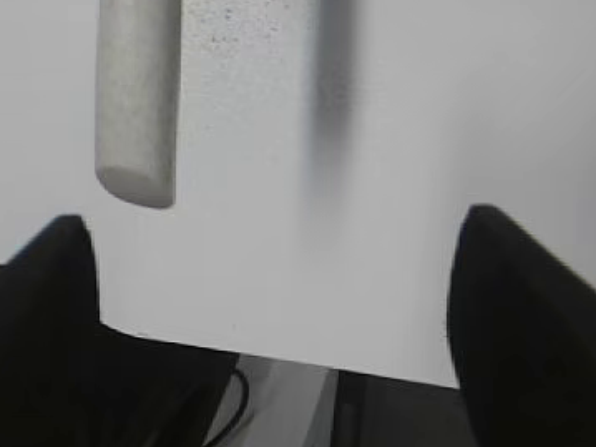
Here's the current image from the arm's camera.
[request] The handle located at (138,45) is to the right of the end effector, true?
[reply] no
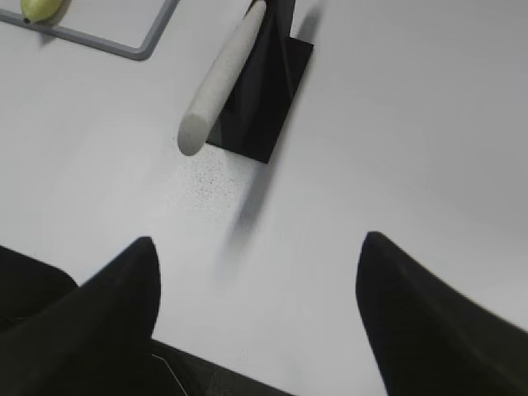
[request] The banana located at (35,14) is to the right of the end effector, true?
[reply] no
